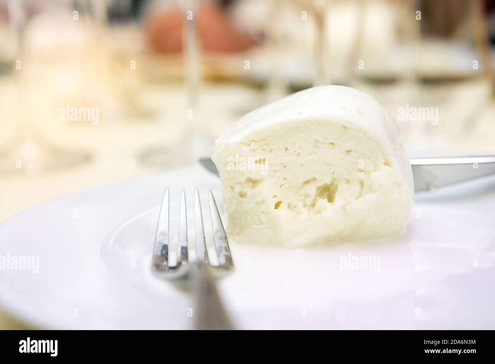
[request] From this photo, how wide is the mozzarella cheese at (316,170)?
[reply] The mozzarella cheese at (316,170) measures 0.066 m across.
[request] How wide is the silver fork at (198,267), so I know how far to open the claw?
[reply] The real-world width of the silver fork at (198,267) is close to 0.024 m.
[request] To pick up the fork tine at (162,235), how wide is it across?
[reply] From the image, the width of the fork tine at (162,235) is estimated at 0.004 m.
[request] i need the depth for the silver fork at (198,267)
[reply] The depth of the silver fork at (198,267) is 0.242 m.
